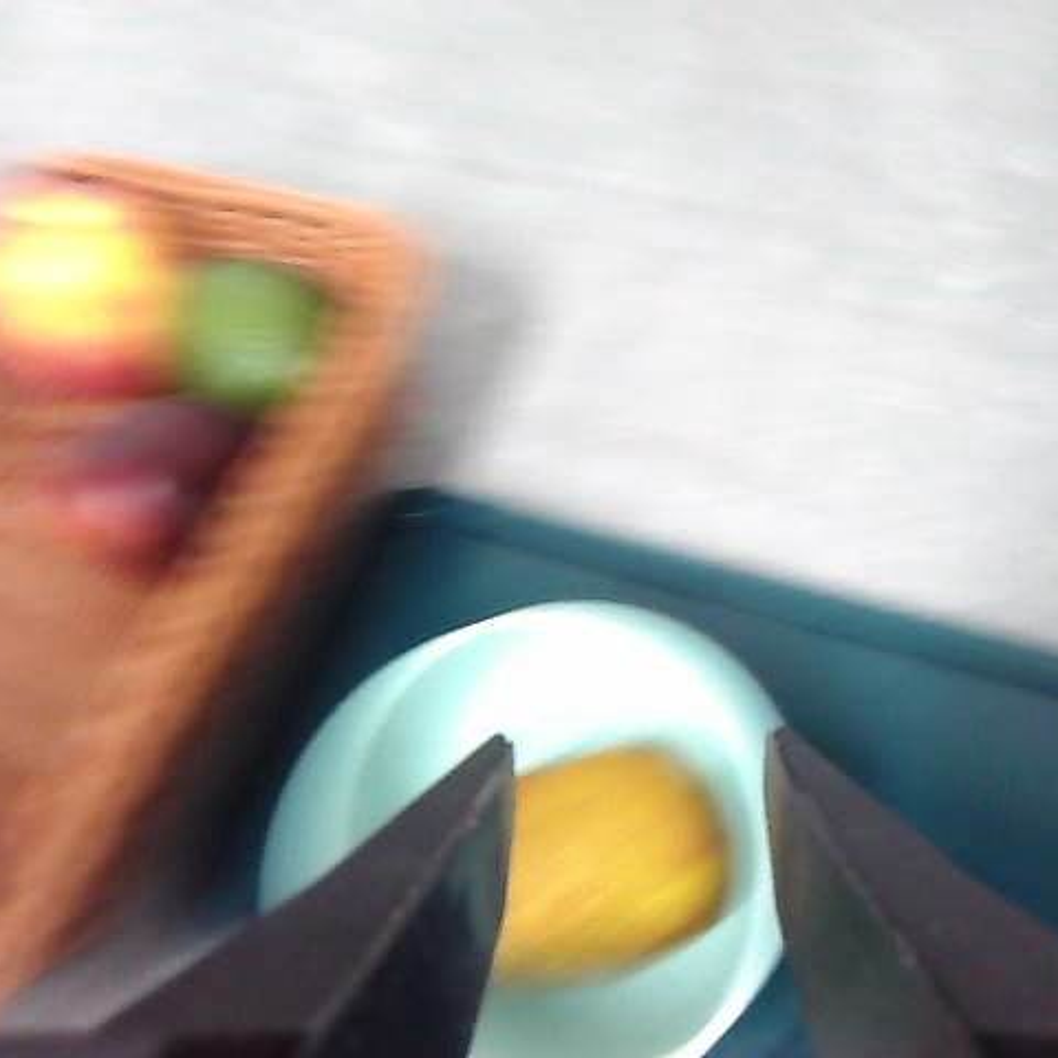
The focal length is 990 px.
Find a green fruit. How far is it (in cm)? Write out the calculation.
Pixel: (252, 329)
Edges: (237, 409), (262, 264)
Apparent size = sqrt((262 - 237)**2 + (409 - 264)**2) = 147 px
True size ~ 4.9 cm
Depth = focal length * true size / apparent size = 990 * 4.9 / 147 = 33.0 cm
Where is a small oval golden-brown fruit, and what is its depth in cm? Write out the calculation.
Pixel: (620, 854)
Edges: (579, 758), (624, 967)
Apparent size = sqrt((624 - 579)**2 + (967 - 758)**2) = 214 px
True size ~ 5.2 cm
Depth = focal length * true size / apparent size = 990 * 5.2 / 214 = 24.1 cm
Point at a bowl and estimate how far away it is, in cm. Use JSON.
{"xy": [565, 677], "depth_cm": 27.6}
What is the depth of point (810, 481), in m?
0.33
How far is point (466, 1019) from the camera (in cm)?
10.1
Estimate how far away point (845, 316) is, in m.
0.36
